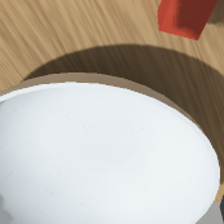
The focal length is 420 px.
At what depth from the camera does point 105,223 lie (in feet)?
1.118

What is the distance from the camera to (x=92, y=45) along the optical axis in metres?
0.255

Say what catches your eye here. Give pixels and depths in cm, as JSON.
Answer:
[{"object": "bowl", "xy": [86, 163], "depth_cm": 32.4}]

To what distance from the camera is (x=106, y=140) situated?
306 millimetres

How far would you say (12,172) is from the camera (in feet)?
1.043
